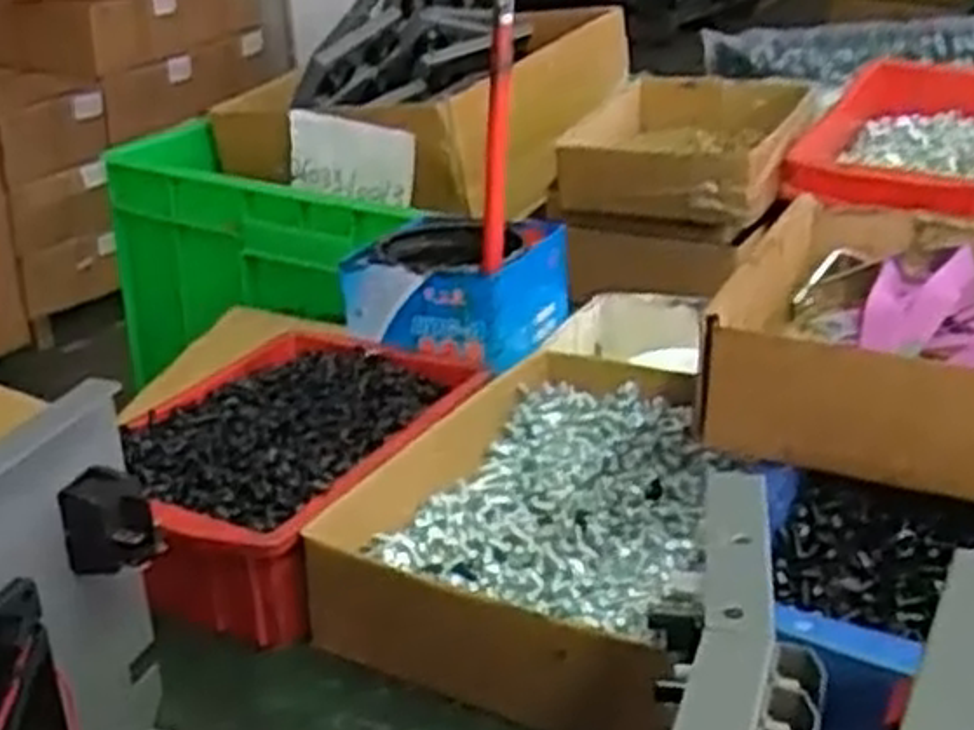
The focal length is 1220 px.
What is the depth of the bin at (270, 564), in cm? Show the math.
Opposite edges: (358, 340), (163, 613)
True size ≈ 16.3 cm
Size in pixels = √((358 - 163)² + (613 - 340)²) = 335 px
Depth = focal length × true size / size in pixels = 1220 × 16.3 / 335 = 59.4 cm
